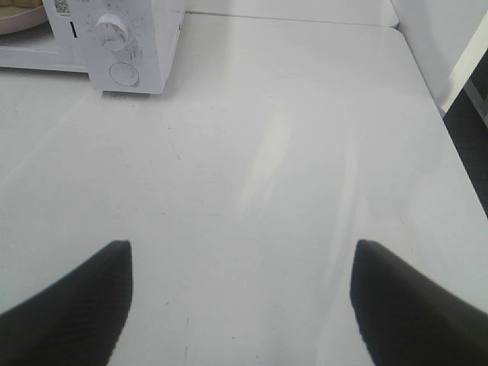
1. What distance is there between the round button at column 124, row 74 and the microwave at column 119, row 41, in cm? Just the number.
6.1
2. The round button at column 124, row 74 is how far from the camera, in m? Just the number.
0.487
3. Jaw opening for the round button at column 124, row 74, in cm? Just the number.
3.6
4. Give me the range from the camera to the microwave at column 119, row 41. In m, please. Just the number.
0.432
